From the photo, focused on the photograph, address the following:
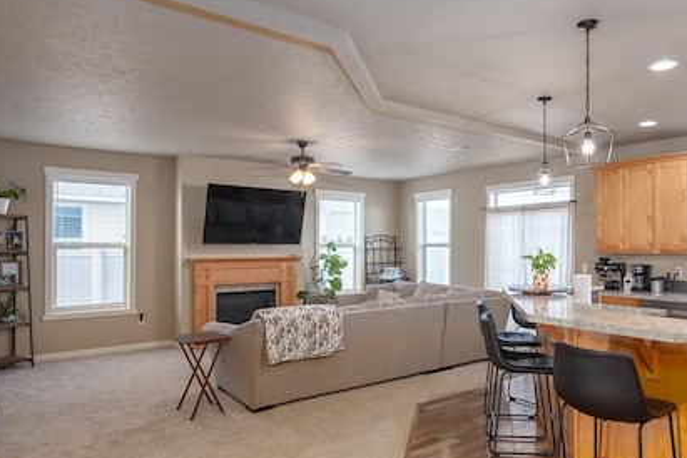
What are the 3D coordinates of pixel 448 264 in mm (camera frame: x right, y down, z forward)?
(1853, 625, 8564)

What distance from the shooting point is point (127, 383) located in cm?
564

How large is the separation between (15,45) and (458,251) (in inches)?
252

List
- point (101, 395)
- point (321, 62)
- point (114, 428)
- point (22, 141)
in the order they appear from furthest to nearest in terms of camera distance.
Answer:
1. point (22, 141)
2. point (101, 395)
3. point (114, 428)
4. point (321, 62)

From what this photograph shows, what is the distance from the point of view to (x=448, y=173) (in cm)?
849

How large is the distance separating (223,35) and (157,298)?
531 centimetres

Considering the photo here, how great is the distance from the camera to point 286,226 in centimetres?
828

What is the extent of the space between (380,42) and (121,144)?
4643 mm

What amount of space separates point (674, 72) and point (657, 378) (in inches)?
91.9

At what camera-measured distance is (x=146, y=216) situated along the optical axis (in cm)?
762

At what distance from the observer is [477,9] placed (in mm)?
2649

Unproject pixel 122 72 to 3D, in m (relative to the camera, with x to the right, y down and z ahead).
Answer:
(-1.55, -1.12, 3.95)

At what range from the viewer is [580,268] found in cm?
623

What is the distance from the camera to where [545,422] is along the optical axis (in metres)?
3.50

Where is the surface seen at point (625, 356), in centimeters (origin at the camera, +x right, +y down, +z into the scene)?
(118, 54, 195)

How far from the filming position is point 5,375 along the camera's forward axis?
619 centimetres

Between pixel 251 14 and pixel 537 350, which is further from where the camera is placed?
pixel 537 350

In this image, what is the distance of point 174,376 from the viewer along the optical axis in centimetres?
585

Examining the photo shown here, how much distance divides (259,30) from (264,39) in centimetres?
13

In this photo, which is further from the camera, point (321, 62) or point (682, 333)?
point (321, 62)

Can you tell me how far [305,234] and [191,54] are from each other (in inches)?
212

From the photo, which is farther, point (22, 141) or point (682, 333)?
point (22, 141)

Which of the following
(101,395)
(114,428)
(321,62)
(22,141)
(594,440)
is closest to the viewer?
(594,440)
